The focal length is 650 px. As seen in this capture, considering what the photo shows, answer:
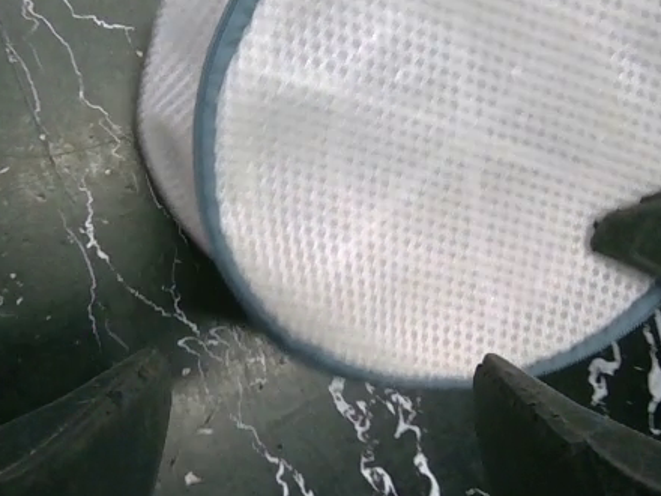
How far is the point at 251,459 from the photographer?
26.2 centimetres

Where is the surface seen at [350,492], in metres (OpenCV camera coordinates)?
(0.009, 0.107, 0.279)

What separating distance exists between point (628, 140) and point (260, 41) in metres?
0.11

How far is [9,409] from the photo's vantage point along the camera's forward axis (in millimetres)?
229

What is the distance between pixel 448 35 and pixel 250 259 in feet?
0.28

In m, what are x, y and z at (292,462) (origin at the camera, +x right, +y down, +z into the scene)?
(-0.016, 0.090, 0.269)

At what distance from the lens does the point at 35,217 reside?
23.4 centimetres

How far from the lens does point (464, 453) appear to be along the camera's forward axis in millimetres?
300

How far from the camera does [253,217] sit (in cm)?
18.8

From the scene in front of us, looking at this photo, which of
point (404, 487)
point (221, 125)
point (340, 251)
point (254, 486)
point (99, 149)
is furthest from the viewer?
point (404, 487)

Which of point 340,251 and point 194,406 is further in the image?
point 194,406

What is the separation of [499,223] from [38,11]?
0.18m

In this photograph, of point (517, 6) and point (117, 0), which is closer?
point (517, 6)

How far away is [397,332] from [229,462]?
0.10 meters

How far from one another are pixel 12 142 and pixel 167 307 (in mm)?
81

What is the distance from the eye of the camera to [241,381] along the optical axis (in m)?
0.26

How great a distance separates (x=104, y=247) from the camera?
24.2 cm

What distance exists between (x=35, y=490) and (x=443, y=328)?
5.90 inches

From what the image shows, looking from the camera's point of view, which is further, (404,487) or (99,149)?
(404,487)

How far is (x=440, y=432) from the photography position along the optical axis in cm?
29.6

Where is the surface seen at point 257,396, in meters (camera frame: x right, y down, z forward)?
(-0.030, 0.061, 0.263)

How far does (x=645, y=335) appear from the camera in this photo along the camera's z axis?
13.51 inches

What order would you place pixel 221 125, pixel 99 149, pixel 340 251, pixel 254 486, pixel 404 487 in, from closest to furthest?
pixel 221 125
pixel 340 251
pixel 99 149
pixel 254 486
pixel 404 487
